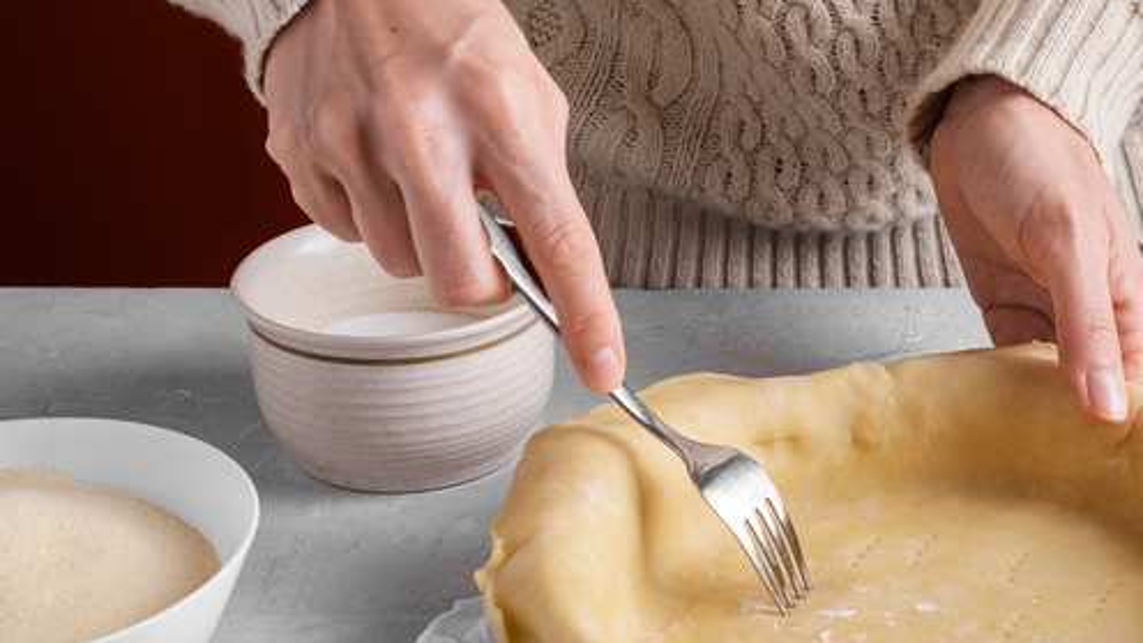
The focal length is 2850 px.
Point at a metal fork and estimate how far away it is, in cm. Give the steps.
Location: (701, 462)
Opposite edges: (480, 208), (807, 591)
Size in the image = √((807 - 480)² + (591 - 208)²) = 504 px
Physical size ≈ 16.6 cm
Distance from the camera = focal length × physical size / size in the image = 2850 × 16.6 / 504 = 93.9 cm
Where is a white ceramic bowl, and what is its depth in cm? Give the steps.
Location: (385, 369)
Opposite edges: (231, 291), (528, 434)
Size in the image = √((528 - 231)² + (434 - 291)²) = 330 px
Physical size ≈ 11.7 cm
Distance from the camera = focal length × physical size / size in the image = 2850 × 11.7 / 330 = 101.0 cm
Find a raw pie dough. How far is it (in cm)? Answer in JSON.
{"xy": [920, 625], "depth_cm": 91.7}
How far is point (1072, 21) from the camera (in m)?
1.069
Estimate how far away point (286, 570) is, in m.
0.995
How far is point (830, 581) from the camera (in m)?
0.944
